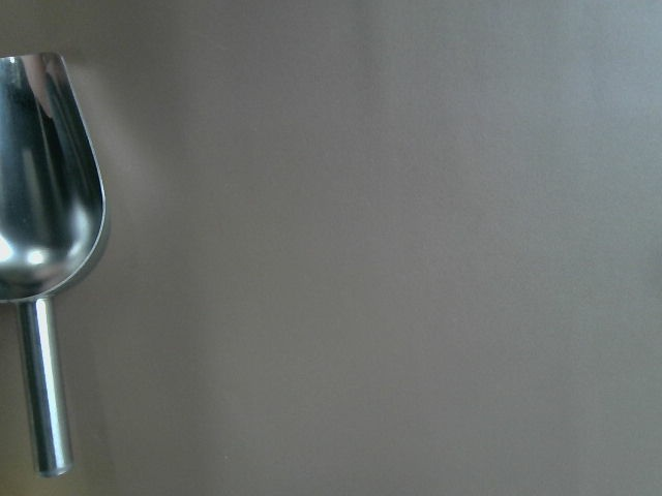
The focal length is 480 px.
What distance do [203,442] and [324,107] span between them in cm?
23.2

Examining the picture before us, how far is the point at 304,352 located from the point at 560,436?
0.19m

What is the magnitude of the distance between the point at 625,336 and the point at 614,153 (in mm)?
126

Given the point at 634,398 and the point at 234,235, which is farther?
the point at 634,398

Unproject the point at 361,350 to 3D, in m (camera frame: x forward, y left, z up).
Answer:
(0.317, -0.019, -0.069)

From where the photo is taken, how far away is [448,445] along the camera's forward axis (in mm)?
327

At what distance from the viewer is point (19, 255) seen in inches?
10.72

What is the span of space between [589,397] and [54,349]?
0.34 metres

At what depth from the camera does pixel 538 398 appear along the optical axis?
0.33 metres

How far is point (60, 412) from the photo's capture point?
0.26 meters

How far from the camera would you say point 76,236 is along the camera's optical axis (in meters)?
0.28

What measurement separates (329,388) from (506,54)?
9.70 inches

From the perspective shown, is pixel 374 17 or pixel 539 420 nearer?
pixel 374 17

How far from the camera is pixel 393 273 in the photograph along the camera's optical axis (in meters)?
0.32

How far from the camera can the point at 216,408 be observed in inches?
12.34

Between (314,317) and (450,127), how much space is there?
0.498 feet

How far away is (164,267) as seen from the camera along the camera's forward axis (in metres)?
0.30

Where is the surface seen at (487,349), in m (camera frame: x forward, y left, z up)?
(0.323, -0.105, -0.070)

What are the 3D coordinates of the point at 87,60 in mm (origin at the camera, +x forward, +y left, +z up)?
(290, 149, 113)

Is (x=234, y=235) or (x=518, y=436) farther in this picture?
(x=518, y=436)

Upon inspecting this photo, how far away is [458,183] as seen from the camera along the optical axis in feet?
1.03
